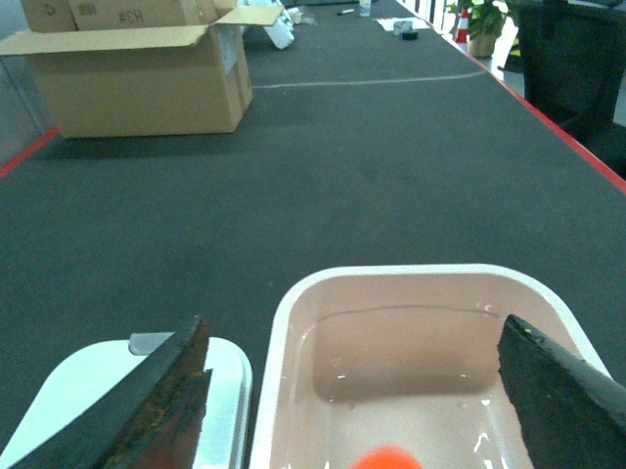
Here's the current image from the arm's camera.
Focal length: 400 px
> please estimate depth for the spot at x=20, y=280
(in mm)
Around 607 mm.
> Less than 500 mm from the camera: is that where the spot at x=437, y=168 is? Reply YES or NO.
NO.
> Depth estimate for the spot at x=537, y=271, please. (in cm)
Around 56.7 cm.
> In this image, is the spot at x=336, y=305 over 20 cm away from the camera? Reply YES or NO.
YES.
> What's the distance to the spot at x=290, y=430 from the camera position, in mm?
Around 299 mm.
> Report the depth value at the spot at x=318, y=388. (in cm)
Around 40.5 cm.
